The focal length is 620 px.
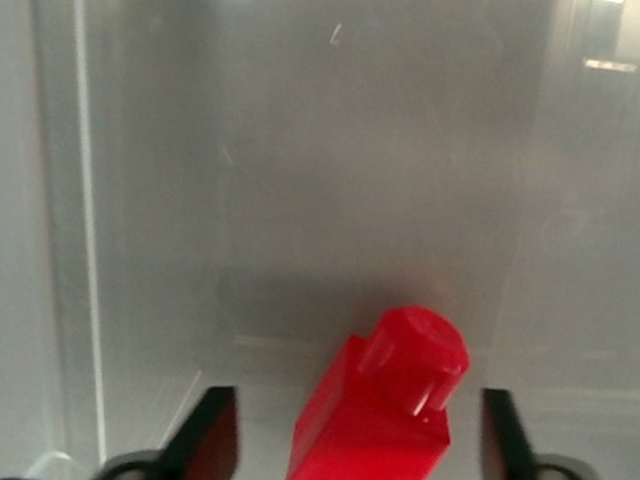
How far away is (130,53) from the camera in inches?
6.30

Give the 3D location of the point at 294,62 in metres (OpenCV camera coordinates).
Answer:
(-0.006, -0.045, 0.155)

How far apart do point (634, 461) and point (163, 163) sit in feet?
0.554

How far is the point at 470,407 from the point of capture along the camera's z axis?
18.8 centimetres

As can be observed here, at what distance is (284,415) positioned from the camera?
0.644ft

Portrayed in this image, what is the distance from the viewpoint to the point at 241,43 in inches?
6.10

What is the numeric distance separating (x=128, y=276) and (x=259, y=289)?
0.038 metres

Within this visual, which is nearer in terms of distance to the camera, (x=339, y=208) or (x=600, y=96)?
(x=600, y=96)

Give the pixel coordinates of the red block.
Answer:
(374,421)

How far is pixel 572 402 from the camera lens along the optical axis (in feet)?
0.600

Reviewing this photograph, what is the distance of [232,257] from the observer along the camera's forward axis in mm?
178

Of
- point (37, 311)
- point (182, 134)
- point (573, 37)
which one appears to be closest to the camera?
point (573, 37)

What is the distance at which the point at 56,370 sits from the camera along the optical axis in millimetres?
200

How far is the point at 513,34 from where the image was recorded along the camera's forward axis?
14.5 centimetres

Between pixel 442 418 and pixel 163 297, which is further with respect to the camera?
pixel 163 297

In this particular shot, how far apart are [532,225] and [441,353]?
1.71 inches

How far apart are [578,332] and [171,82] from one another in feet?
0.433

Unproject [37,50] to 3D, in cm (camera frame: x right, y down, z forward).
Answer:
(-7.1, -4.8, 16.4)
